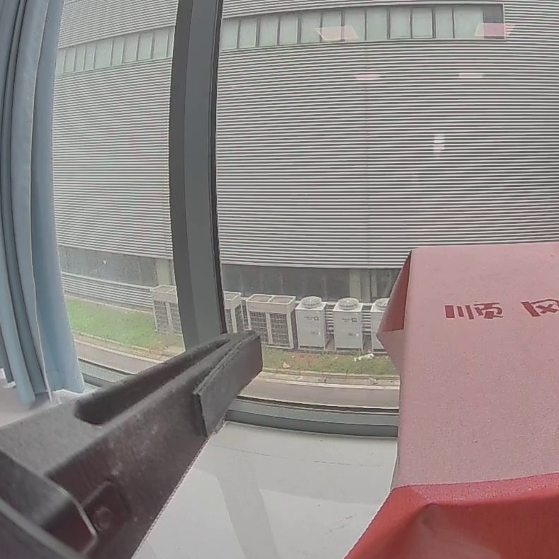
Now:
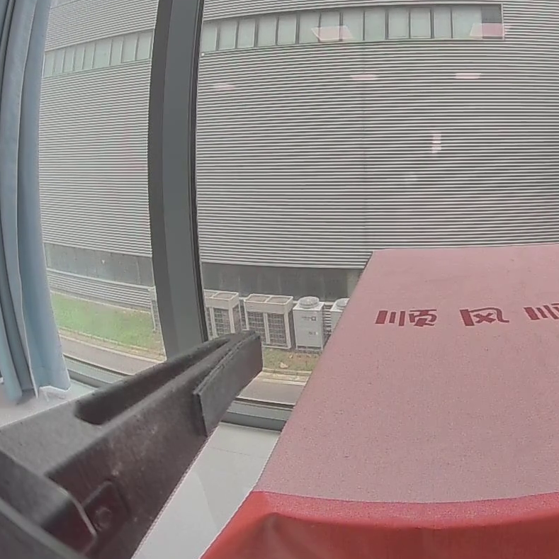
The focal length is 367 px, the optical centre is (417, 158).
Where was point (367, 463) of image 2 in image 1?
[495, 446]
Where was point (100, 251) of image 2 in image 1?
[115, 252]
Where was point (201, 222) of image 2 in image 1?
[221, 223]
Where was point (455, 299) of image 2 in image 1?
[513, 292]
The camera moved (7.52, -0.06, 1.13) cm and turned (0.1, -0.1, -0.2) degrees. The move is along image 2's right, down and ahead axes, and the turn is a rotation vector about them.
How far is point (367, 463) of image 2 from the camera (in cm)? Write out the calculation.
In image 1: (495, 446)
Lens distortion: too large to triangulate
Depth ≈ 17.1 cm
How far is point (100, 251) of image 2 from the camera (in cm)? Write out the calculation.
In image 1: (115, 252)
Lens distortion: too large to triangulate
Depth ≈ 110.0 cm
